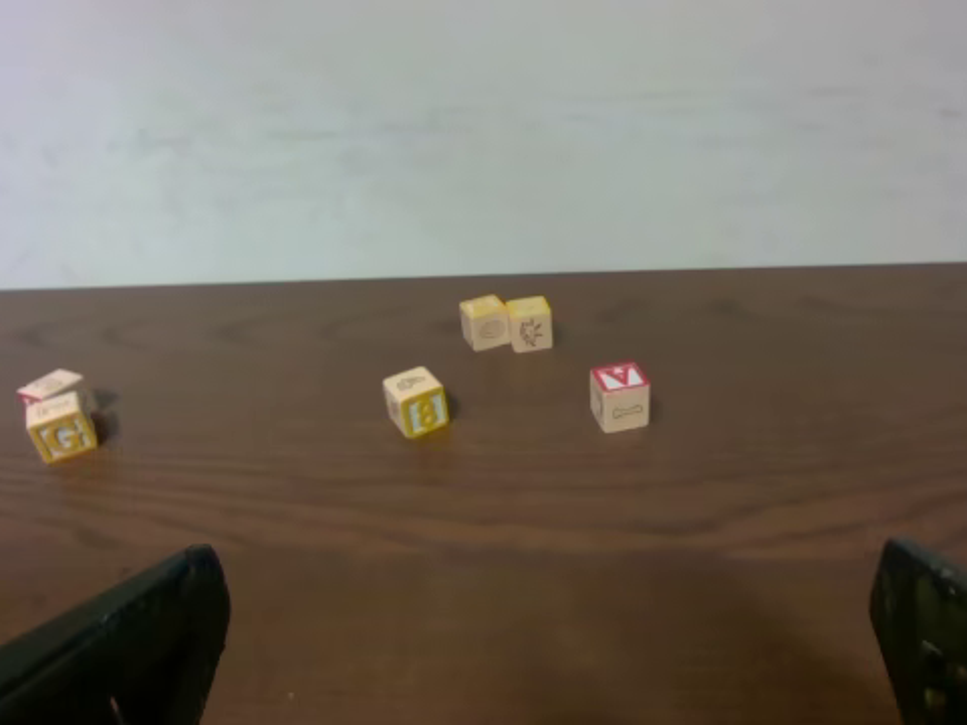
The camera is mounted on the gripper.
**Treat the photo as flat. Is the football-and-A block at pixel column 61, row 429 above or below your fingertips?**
above

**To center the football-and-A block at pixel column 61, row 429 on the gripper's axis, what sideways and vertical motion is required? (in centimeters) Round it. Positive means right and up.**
[-30, -14]

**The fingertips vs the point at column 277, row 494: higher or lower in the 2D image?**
lower

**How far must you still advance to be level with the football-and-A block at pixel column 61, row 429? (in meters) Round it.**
0.28

